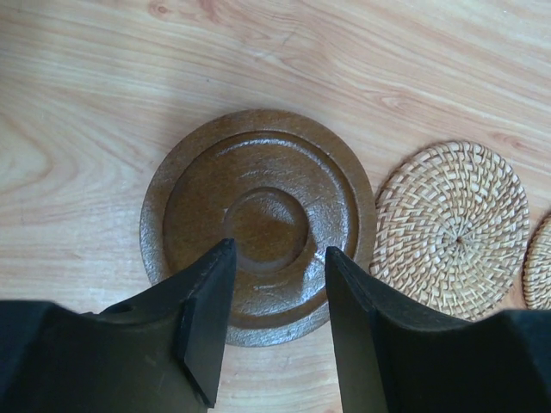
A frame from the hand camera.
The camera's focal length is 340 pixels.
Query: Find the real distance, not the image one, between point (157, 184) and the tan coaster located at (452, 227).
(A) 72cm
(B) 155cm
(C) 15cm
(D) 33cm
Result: (C)
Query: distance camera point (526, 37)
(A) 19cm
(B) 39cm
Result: (A)
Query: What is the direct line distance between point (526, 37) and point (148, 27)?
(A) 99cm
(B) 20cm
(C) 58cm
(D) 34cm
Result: (B)
